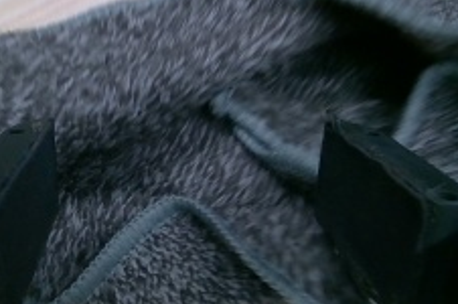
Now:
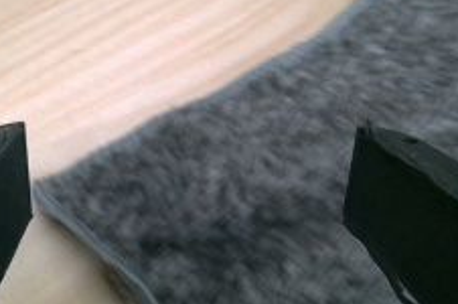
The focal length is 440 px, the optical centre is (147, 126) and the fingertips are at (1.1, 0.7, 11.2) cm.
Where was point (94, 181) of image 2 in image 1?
out of view
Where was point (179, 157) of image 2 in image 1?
out of view
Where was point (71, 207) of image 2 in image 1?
out of view
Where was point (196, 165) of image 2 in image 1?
[2, 92]
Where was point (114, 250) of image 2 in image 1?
out of view
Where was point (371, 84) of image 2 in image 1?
[229, 33]
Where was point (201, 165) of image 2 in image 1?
[10, 92]
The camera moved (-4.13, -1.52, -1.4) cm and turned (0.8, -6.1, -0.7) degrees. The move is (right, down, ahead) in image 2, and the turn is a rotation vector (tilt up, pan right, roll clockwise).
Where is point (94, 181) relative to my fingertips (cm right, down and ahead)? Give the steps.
Match in image 1: out of view, so can't triangulate
Estimated depth ≈ 14.4 cm
Right of the camera = (x - centre x) · depth / focal length = (94 - 147) · 14.4 / 440 = -1.7 cm
Down from the camera = (y - centre y) · depth / focal length = (181 - 126) · 14.4 / 440 = 1.8 cm
From the fingertips = (right, down, depth) - fingertips = (-1.7, 1.8, 14.4) - (1.1, 0.7, 11.2) = (-2.8, 1.1, 3.2) cm
Between the fingers? no
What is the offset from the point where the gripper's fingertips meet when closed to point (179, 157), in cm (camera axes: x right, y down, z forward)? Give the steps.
Match in image 1: out of view, so can't triangulate
Estimated depth ≈ 15.1 cm
Right of the camera = (x - centre x) · depth / focal length = (179 - 147) · 15.1 / 440 = 1.1 cm
Down from the camera = (y - centre y) · depth / focal length = (157 - 126) · 15.1 / 440 = 1.1 cm
From the fingertips = (right, down, depth) - fingertips = (1.1, 1.1, 15.1) - (1.1, 0.7, 11.2) = (0.0, 0.4, 3.9) cm
Between the fingers? no
